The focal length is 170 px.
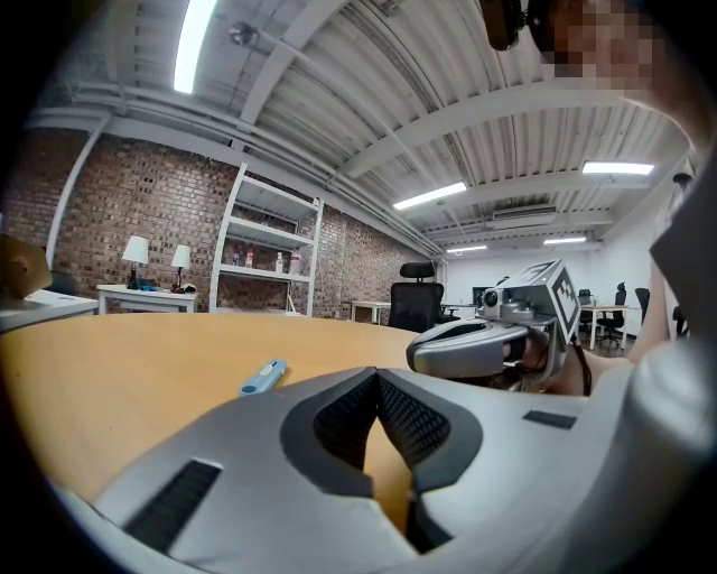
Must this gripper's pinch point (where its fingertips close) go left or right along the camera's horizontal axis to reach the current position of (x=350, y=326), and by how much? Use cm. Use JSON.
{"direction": "left", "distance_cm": 8.6}

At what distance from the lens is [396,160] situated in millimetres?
2215

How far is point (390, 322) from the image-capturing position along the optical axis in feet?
5.094

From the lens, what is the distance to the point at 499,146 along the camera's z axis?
1.568 m

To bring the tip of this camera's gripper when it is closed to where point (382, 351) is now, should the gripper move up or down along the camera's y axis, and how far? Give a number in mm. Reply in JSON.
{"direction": "down", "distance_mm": 97}

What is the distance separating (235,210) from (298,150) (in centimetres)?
104.2

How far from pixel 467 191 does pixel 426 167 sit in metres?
0.925

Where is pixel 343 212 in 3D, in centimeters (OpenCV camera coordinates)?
(-51.0, -126.0, 293.5)

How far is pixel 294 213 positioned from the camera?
6.280 feet

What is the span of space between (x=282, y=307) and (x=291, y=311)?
14.5 centimetres

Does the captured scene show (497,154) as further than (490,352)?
Yes

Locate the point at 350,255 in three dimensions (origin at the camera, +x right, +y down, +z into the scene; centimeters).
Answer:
(-38.9, -48.5, 307.1)

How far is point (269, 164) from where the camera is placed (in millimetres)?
1849

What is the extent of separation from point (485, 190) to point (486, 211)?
4.161ft

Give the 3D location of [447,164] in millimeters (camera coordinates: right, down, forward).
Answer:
(1164, -1794, 2154)

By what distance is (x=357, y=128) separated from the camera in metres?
1.661

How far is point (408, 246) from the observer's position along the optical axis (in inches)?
178.20

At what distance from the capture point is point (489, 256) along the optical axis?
14.689 feet

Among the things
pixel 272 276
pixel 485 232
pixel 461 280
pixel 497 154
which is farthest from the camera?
pixel 461 280

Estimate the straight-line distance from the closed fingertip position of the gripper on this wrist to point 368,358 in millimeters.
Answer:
213

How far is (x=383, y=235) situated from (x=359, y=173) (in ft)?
5.684

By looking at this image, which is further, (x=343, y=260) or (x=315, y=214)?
(x=343, y=260)

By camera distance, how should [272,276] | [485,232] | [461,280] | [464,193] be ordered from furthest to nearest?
[461,280]
[485,232]
[464,193]
[272,276]

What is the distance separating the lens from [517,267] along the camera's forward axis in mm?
4023

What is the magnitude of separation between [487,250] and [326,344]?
558.8 centimetres

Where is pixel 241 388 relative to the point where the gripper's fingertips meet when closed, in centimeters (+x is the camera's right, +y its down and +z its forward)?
(-13.9, 5.5, 1.9)

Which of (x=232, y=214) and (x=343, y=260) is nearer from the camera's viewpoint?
(x=232, y=214)
